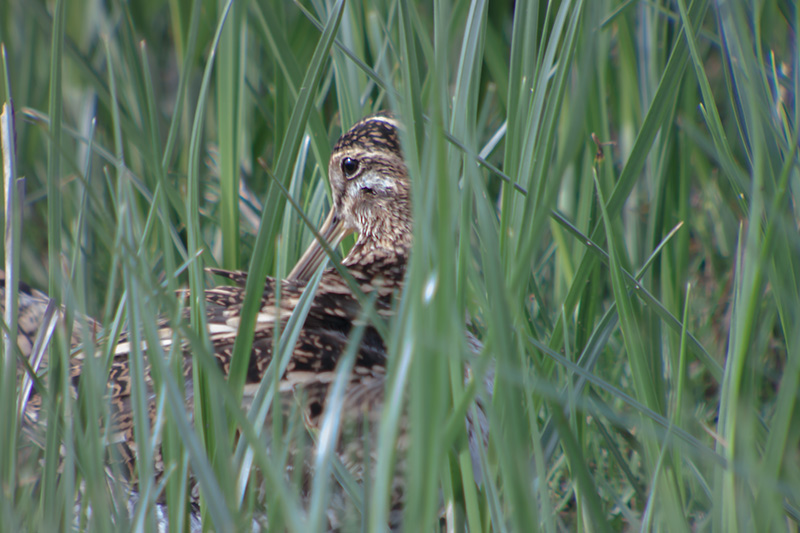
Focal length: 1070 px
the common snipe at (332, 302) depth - 0.380 meters
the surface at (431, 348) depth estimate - 0.244 meters
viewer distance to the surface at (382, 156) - 0.415 meters
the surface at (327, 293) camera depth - 0.382 meters
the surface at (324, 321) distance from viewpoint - 0.373 meters
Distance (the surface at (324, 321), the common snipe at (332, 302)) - 0.010 meters
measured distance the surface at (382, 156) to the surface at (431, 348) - 0.182 meters
